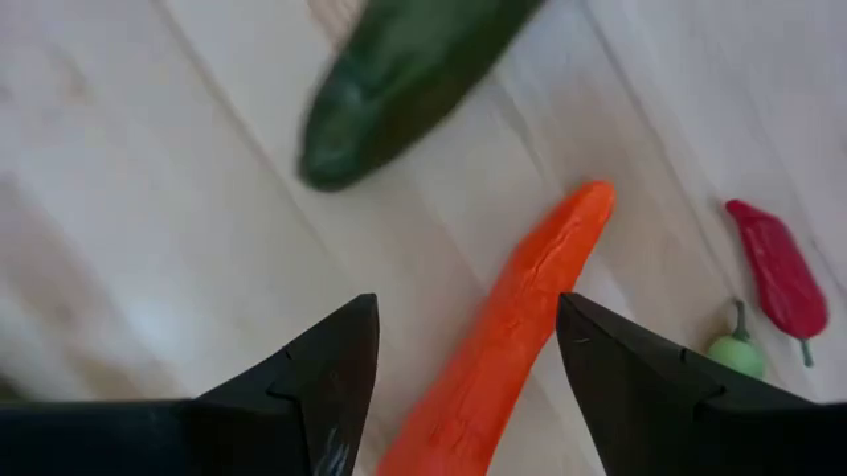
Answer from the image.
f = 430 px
In image terms, which way, left or right, should the gripper shift to go from the dark green pepper @ column 425, row 46 over to the red chili @ column 792, row 302?
(1) right
(2) left
Answer:
1
If the photo were cut along a vertical line running between the dark green pepper @ column 425, row 46 and the red chili @ column 792, row 302, which piece would hold the dark green pepper @ column 425, row 46, the right or left one?
(1) left
(2) right
Answer:
1
